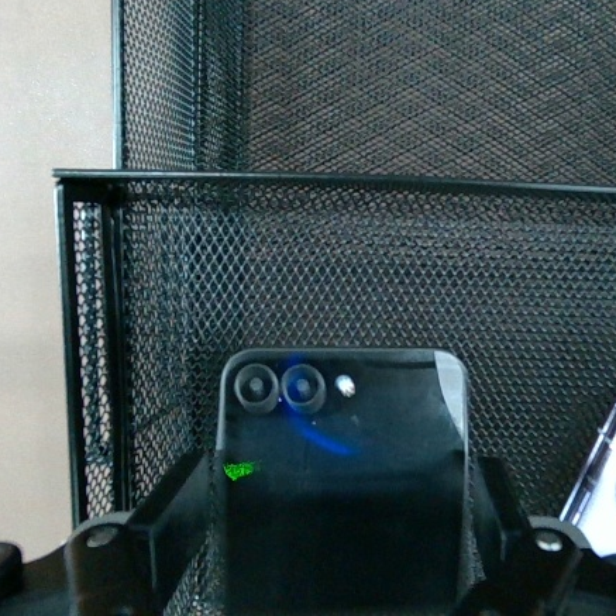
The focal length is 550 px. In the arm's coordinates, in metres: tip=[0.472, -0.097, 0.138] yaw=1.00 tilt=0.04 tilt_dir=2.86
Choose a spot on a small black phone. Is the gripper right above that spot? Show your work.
Small black phone: pixel (341, 447)
Spot straight below the gripper: (345, 478)
Offset right in the picture ≈ 0.000 m
Offset up in the picture ≈ 0.014 m
Picture right, in the arm's axes = (cos(yaw), sin(yaw)) = (cos(1.00), sin(1.00)) = (0.540, 0.841)
Picture up, in the arm's axes = (-sin(yaw), cos(yaw)) = (-0.841, 0.540)
Move = offset right × picture right + offset up × picture up = 0.000 × (0.540, 0.841) + 0.014 × (-0.841, 0.540) = (-0.012, 0.008) m
Goal = tip + move = (0.472, -0.097) + (-0.012, 0.008) = (0.460, -0.089) m
Distance to move = √((-0.012)² + 0.008²) = 0.014 m
Lined up (within 0.02 m)? 0.014 < 0.02, so yes
